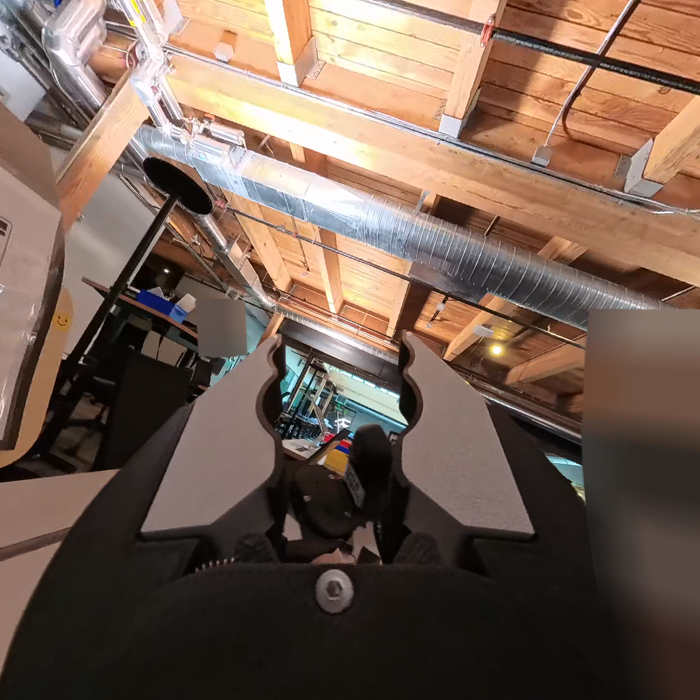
Of the pair the spot at (440, 79) and the spot at (225, 247), the one farther out is the spot at (225, 247).
Of the pair the spot at (595, 92) and the spot at (123, 109), the one farther out is the spot at (123, 109).
The camera's distance to the spot at (288, 77) comes out to 8 ft.
Seen from the camera, the spot at (297, 133) lies at a depth of 8 ft.
From the look of it, the spot at (519, 296) is 9 ft from the camera.
